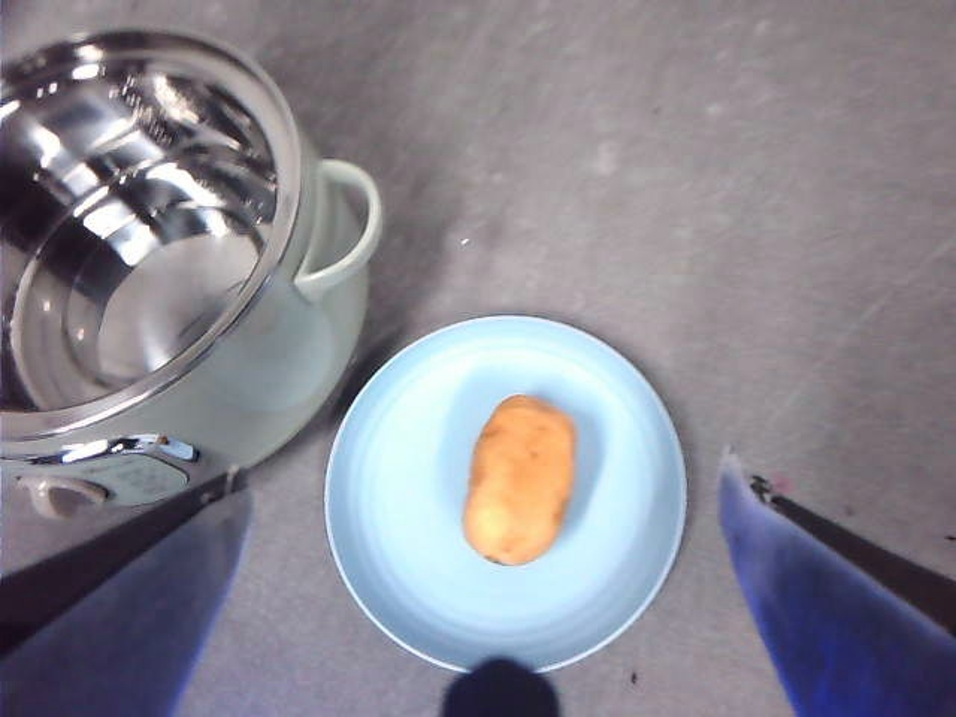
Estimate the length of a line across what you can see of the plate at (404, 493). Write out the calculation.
True size: about 19.1 cm
Edge pixels: (505, 315), (505, 655)
Size in the image = 655 - 315 = 340 px
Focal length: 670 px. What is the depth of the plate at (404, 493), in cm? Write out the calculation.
Depth = focal length * true size / size in the image = 670 * 19.1 / 340 = 37.6 cm
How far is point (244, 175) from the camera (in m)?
0.417
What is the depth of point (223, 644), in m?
0.082
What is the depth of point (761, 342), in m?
0.414
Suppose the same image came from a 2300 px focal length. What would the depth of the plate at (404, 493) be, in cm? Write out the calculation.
Depth = focal length * true size / size in the image = 2300 * 19.1 / 340 = 129.2 cm
